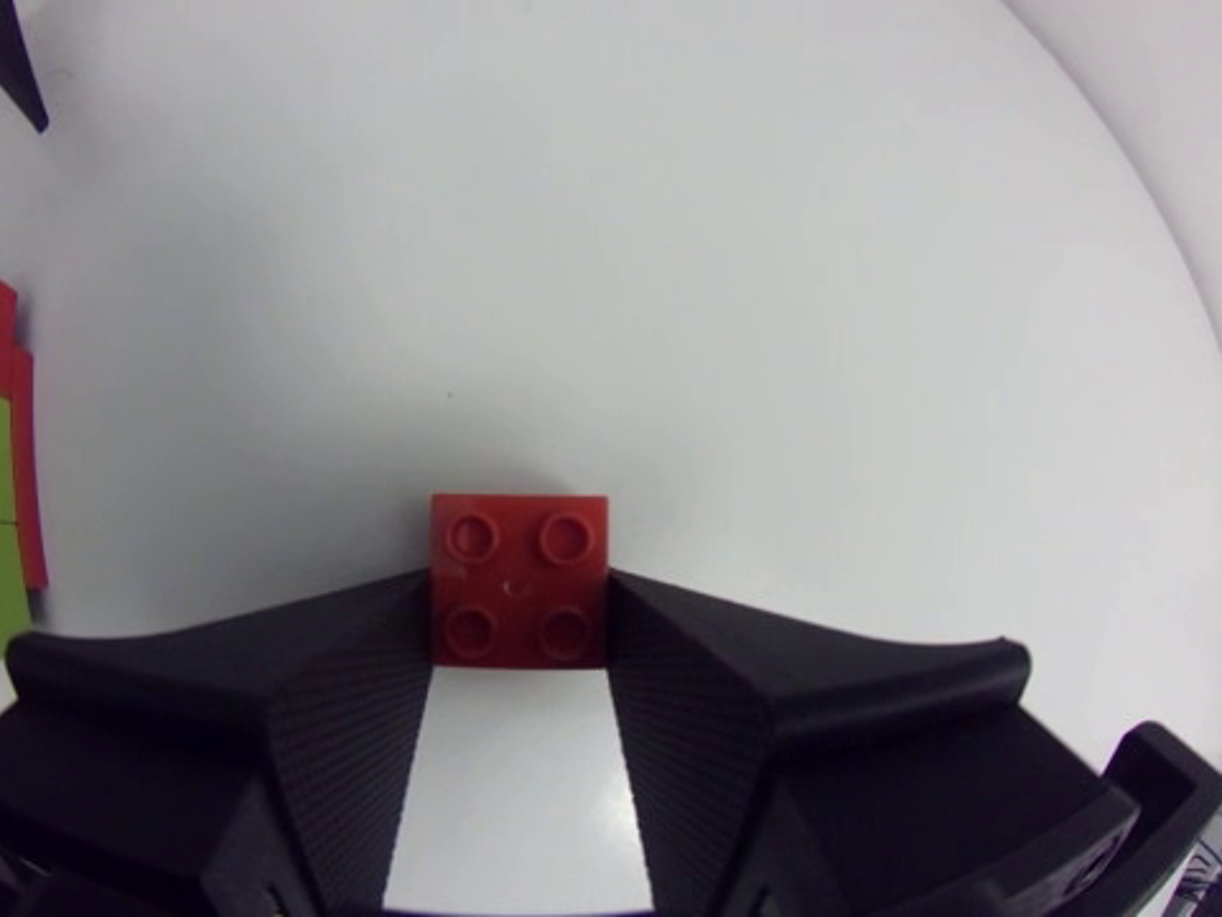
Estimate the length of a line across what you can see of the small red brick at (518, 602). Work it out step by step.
Real span ~ 3.2 cm
Opposite edges: (518, 495), (518, 668)
Span in pixels = 668 - 495 = 173 px
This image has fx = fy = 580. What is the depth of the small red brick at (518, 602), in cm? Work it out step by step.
Depth = focal length * real span / span in pixels = 580 * 3.2 / 173 = 10.7 cm
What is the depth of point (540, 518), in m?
0.10
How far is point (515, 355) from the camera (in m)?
0.13
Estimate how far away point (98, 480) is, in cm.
11.1
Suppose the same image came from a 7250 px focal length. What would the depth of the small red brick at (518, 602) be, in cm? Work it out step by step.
Depth = focal length * real span / span in pixels = 7250 * 3.2 / 173 = 134.1 cm
